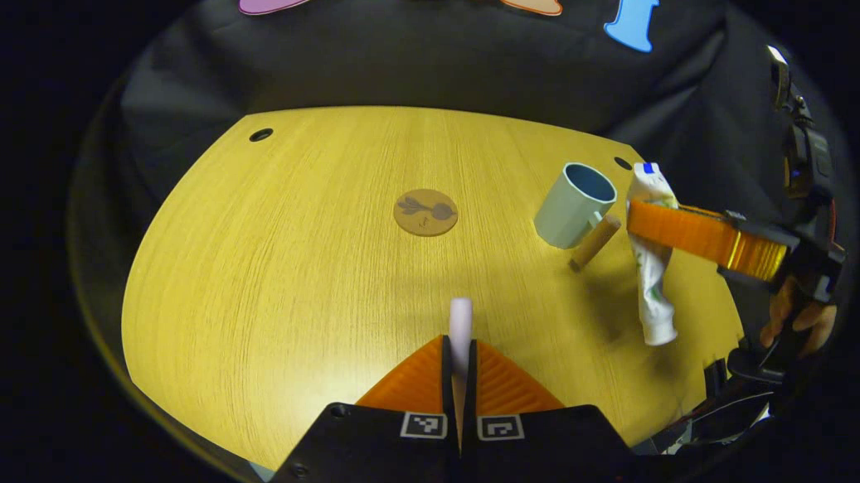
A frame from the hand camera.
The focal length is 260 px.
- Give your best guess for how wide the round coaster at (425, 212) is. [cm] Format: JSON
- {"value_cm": 8.3}
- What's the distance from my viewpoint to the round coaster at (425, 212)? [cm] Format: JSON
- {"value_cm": 33.8}
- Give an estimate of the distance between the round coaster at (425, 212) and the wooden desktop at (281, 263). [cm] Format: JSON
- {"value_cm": 19.3}
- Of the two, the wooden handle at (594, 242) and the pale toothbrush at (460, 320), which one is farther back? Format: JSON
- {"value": "wooden handle"}
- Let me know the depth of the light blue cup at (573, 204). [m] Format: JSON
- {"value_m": 0.286}
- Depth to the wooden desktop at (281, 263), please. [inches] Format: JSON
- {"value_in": 9.7}
